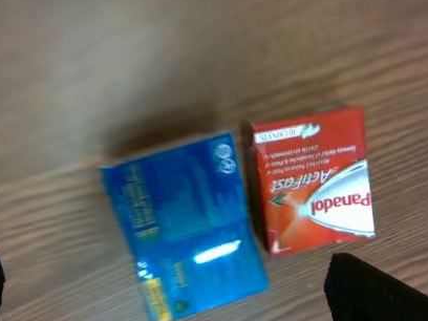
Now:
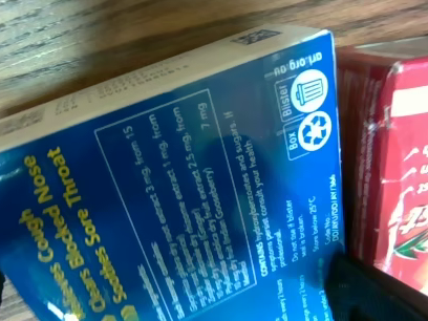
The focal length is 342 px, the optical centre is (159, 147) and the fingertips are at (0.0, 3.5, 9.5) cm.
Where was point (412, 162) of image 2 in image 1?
[266, 160]
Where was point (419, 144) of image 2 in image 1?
[267, 153]
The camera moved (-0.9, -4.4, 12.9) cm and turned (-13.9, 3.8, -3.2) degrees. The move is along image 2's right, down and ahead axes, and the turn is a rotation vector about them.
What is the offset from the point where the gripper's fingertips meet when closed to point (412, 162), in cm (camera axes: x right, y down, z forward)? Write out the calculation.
Same point in image 1: (266, 160)
Lens distortion: small
With the camera's turn undone = (266, 160) rotated by (13.9, -3.8, 3.2) degrees = (245, 82)
Disparity in x = 245 - 412 = -167 px
Pixels from centre = 245 - 159 = 86 px
Depth = (focal length × move right - pixels from centre × move ahead) / disparity = (342 × (-0.9) - 86 × 12.9) / (-167) = (-307.8 - 1109.4) / (-167) = -1417.2 / (-167) = 8.5 cm
Right of the camera = (x - centre x) × depth / focal length = (412 - 159) × 8.5 / 342 = 6.3 cm
Down from the camera = (y - centre y) × depth / focal length = (162 - 147) × 8.5 / 342 = 0.4 cm
From the fingertips = (right, down, depth) - fingertips = (6.3, 0.4, 8.5) - (0.0, 3.5, 9.5) = (6.3, -3.1, -1.0) cm
Between the fingers? no
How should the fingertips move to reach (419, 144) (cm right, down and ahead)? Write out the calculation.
Same point in image 1: (267, 153)
Lens distortion: small
With the camera's turn undone = (267, 153) rotated by (13.9, -3.8, 3.2) degrees = (246, 75)
Disparity in x = 246 - 419 = -173 px
Pixels from centre = 246 - 159 = 87 px
Depth = (focal length × move right - pixels from centre × move ahead) / disparity = (342 × (-0.9) - 87 × 12.9) / (-173) = (-307.8 - 1122.3) / (-173) = -1430.1 / (-173) = 8.3 cm
Right of the camera = (x - centre x) × depth / focal length = (419 - 159) × 8.3 / 342 = 6.3 cm
Down from the camera = (y - centre y) × depth / focal length = (144 - 147) × 8.3 / 342 = -0.1 cm
From the fingertips = (right, down, depth) - fingertips = (6.3, -0.1, 8.3) - (0.0, 3.5, 9.5) = (6.3, -3.6, -1.2) cm
Between the fingers? no
